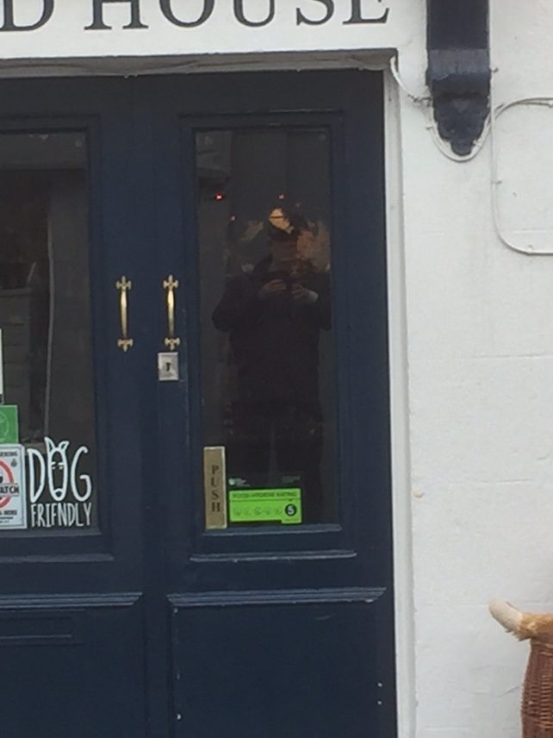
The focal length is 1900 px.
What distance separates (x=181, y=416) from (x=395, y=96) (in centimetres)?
126

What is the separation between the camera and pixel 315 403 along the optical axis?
6327mm

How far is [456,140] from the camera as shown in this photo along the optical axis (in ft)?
19.9

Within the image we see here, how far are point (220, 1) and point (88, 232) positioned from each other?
0.88m

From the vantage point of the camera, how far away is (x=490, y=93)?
608 cm

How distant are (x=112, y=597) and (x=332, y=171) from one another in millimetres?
1582

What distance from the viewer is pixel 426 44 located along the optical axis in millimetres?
6050

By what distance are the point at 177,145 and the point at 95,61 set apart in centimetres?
39

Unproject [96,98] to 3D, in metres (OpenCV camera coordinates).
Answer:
(-0.59, -0.89, 6.32)

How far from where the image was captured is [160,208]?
20.7 feet

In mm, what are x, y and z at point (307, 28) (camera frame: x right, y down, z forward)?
(100, -1075, 6080)

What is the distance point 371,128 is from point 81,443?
1.42 metres

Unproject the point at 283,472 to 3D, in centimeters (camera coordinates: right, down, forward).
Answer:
(2, 34, 632)

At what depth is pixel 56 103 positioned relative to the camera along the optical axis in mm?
6317

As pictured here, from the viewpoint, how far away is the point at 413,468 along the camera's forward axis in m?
6.11

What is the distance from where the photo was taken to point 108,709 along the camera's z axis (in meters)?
6.29

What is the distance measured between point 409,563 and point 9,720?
1428 millimetres

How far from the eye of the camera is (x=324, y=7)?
608cm
